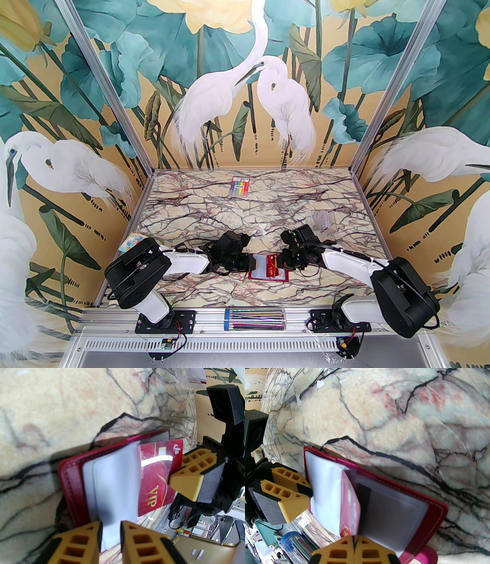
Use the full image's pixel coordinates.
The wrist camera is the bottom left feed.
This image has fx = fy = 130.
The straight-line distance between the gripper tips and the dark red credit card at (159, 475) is 6.9cm.
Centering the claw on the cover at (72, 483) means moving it 1.6cm to the left and 4.2cm up.
